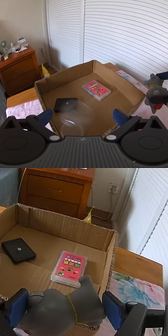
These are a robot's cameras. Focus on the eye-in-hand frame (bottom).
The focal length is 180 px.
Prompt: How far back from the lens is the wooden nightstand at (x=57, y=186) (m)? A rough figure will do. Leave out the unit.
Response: 1.12

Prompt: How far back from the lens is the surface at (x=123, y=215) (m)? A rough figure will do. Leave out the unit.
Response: 1.49

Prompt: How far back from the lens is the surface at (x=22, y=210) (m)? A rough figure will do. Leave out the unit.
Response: 0.41

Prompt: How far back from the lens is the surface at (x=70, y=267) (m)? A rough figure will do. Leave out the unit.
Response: 0.35

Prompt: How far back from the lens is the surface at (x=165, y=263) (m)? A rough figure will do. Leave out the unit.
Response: 0.61

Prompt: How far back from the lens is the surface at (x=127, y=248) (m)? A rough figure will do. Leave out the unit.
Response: 1.20

